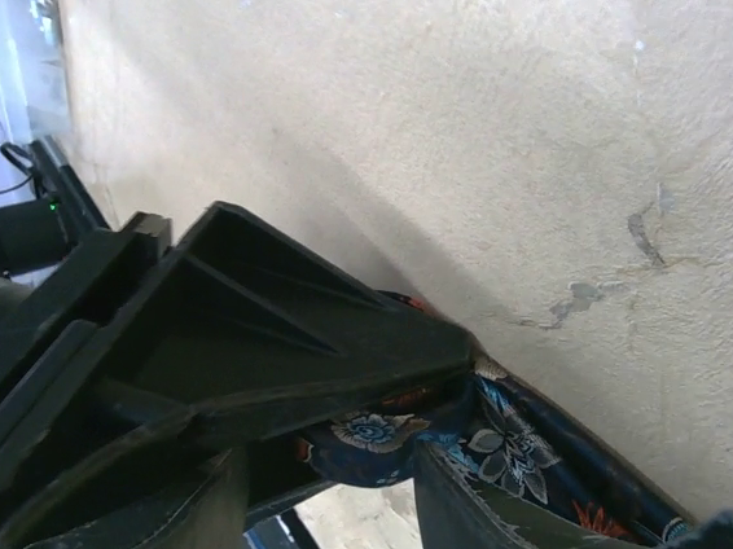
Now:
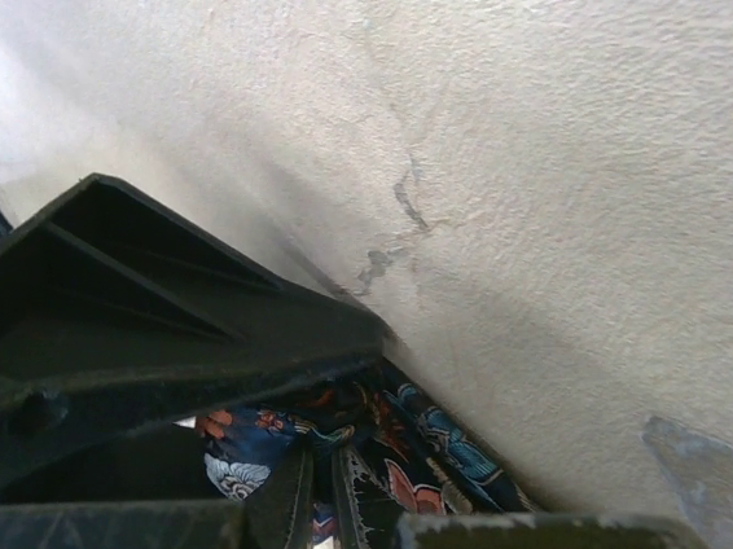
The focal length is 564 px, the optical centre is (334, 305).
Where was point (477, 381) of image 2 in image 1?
[689, 434]
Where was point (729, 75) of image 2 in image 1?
out of view
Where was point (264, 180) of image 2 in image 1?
[450, 200]
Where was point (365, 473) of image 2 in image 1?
on the gripper
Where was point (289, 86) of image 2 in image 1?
[512, 104]
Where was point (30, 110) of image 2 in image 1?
[165, 114]
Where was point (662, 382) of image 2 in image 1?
out of view
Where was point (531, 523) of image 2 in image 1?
on the gripper
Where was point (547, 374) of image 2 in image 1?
out of view
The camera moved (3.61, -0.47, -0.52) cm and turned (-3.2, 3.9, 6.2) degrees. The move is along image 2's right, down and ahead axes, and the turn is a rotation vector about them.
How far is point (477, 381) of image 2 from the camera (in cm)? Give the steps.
In image 1: (689, 434)
Lens distortion: small
Corrected for the turn = (689, 434) rotated by (3.2, -3.9, -6.2) degrees = (644, 362)
Parallax in x = 644 - 477 = 167 px
Pixels from centre = 644 - 334 = 310 px
Depth = (focal length · move right - pixels from centre · move ahead) / parallax = (564 · 3.61 - 310 · (-0.52)) / 167 = (2036.04 - (-161.2)) / 167 = 2197.24 / 167 = 13.2 cm
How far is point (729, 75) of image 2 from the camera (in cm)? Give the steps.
In image 1: out of view, so can't triangulate
Estimated depth ≈ 6.9 cm
